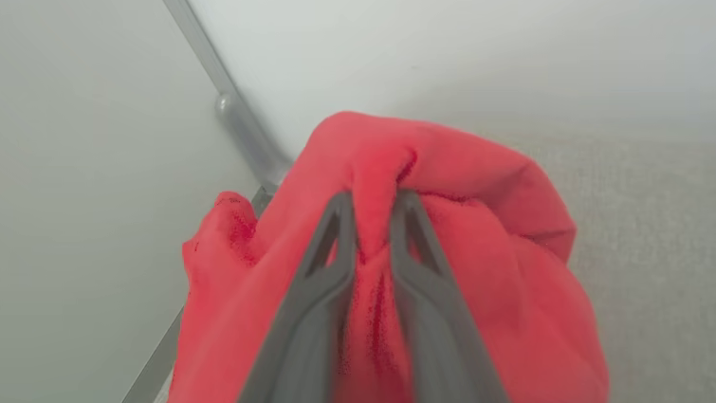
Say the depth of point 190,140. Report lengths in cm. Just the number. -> 61.9
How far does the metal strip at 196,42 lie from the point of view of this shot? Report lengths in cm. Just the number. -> 58.9
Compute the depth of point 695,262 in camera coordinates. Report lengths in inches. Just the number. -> 9.4
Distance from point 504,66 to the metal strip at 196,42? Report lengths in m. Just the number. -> 0.381
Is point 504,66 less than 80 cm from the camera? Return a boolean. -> True
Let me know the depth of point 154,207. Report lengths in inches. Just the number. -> 23.3
